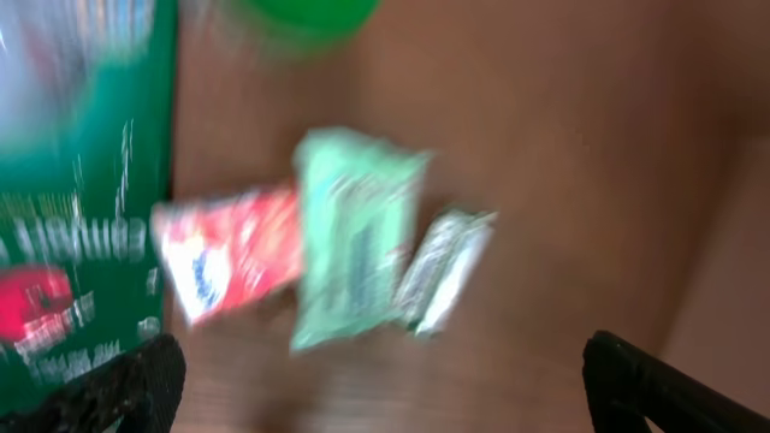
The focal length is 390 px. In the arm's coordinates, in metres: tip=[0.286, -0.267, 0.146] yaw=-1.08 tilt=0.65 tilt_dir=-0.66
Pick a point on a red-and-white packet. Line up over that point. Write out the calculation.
Red-and-white packet: pixel (229, 241)
Going straight down, the gripper lands at: (238, 237)
Offset right in the image ≈ -0.005 m
Offset up in the image ≈ -0.002 m
Image right, in the arm's axes = (cos(yaw), sin(yaw)) = (cos(-1.08), sin(-1.08)) = (0.471, -0.882)
Image up, in the arm's axes = (-sin(yaw), cos(yaw)) = (0.882, 0.471)
Move = offset right × image right + offset up × image up = -0.005 × (0.471, -0.882) + (-0.002) × (0.882, 0.471) = (-0.004, 0.003) m
New position = tip + move = (0.286, -0.267) + (-0.004, 0.003) = (0.282, -0.264) m
Length of the move = √((-0.004)² + 0.003²) = 0.005 m
Lined up before the move (within 0.02 m)? 0.005 < 0.02, so yes
